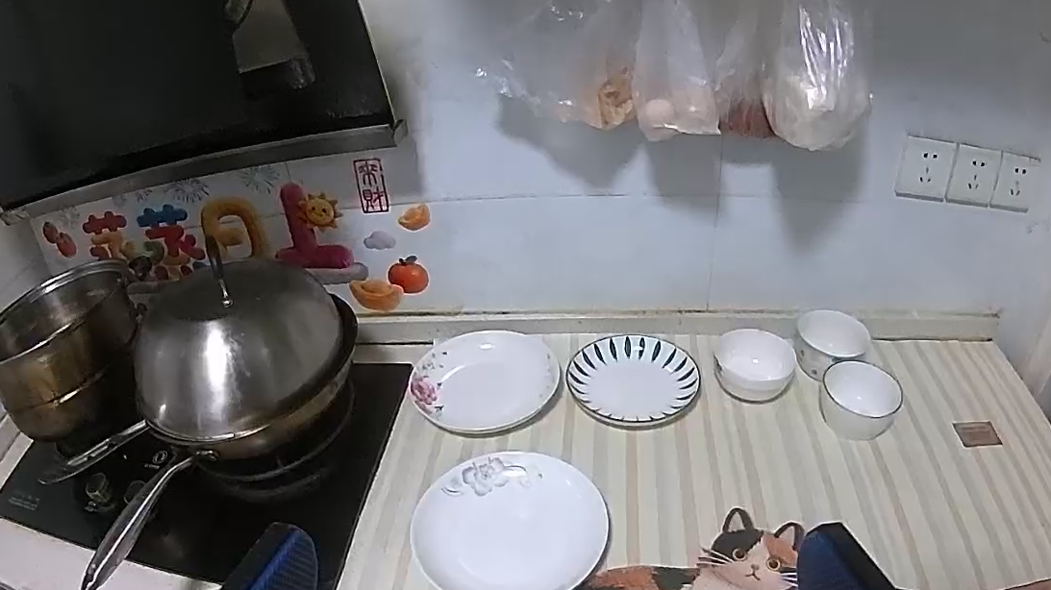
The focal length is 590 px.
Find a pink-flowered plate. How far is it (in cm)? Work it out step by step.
Pixel: (485, 381)
Edge pixels: (409, 383), (560, 383)
Span in the image = 560 − 409 = 151 px
Physical span ≈ 20.9 cm
Distance = focal length × physical span / span in the image = 590 × 20.9 / 151 = 81.7 cm
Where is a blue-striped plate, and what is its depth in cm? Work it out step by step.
Pixel: (633, 378)
Edge pixels: (566, 381), (701, 381)
Span in the image = 701 − 566 = 135 px
Physical span ≈ 18.3 cm
Distance = focal length × physical span / span in the image = 590 × 18.3 / 135 = 80.0 cm
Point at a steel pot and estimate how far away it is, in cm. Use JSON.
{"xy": [50, 347], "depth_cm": 56.6}
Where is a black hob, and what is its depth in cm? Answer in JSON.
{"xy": [203, 501], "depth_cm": 64.7}
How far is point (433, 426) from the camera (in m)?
0.758
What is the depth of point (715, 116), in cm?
56.5
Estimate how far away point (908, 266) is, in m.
0.779
